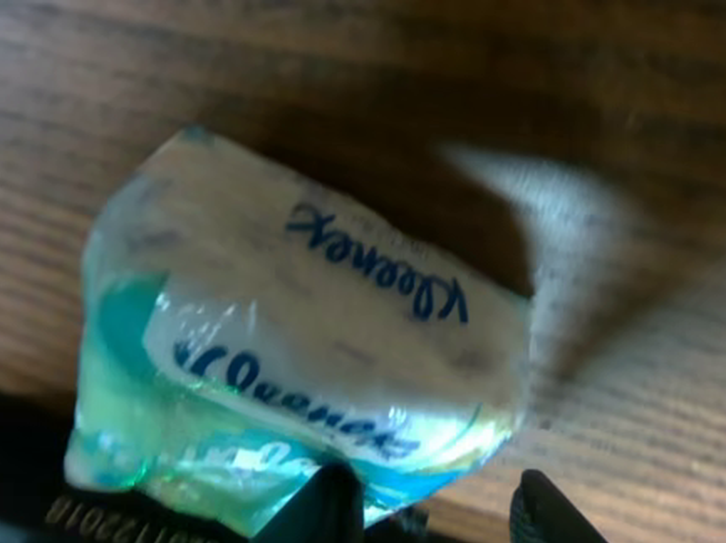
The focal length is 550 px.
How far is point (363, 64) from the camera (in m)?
0.062
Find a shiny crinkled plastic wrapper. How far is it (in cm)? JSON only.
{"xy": [300, 344], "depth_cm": 6.6}
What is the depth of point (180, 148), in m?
0.068
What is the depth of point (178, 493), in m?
0.092
